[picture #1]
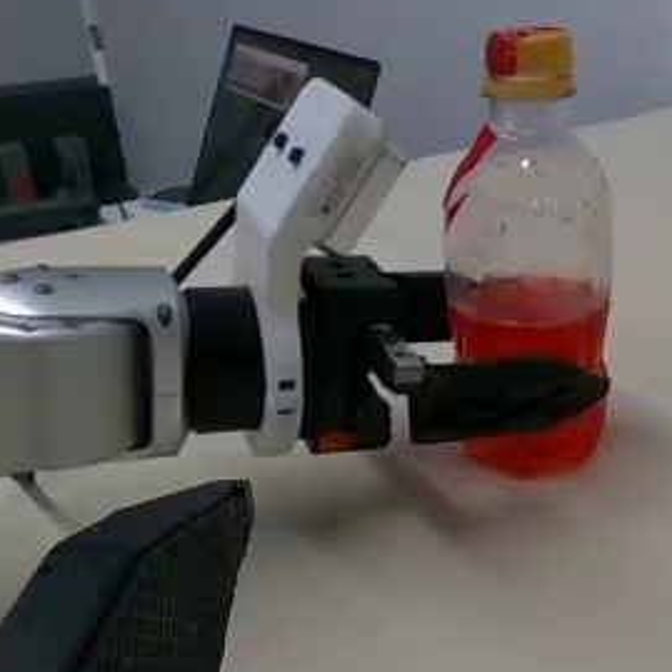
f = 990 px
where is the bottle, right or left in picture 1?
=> right
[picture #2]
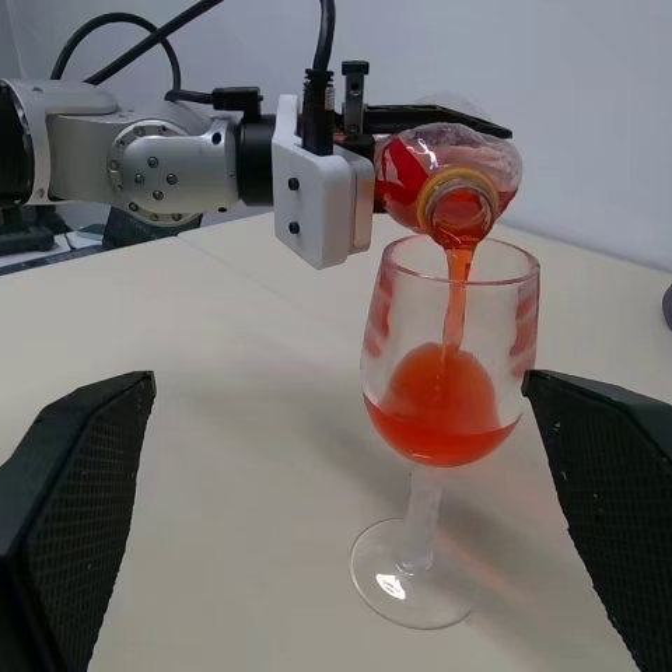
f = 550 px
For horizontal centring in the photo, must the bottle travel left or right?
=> left
